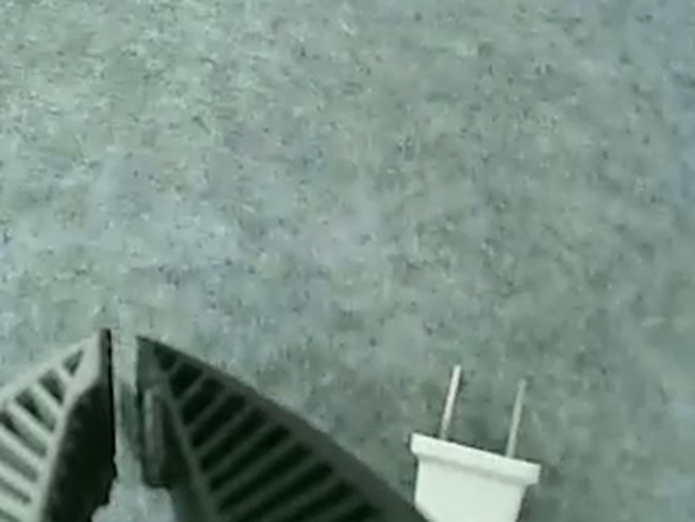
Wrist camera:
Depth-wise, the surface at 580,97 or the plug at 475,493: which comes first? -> The plug at 475,493
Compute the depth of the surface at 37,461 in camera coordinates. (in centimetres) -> About 10.0 centimetres
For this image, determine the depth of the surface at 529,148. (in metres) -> About 0.220 metres
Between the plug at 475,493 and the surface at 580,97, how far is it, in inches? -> About 3.8 inches
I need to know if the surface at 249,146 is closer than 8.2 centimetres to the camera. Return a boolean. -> False
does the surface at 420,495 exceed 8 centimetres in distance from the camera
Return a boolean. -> True
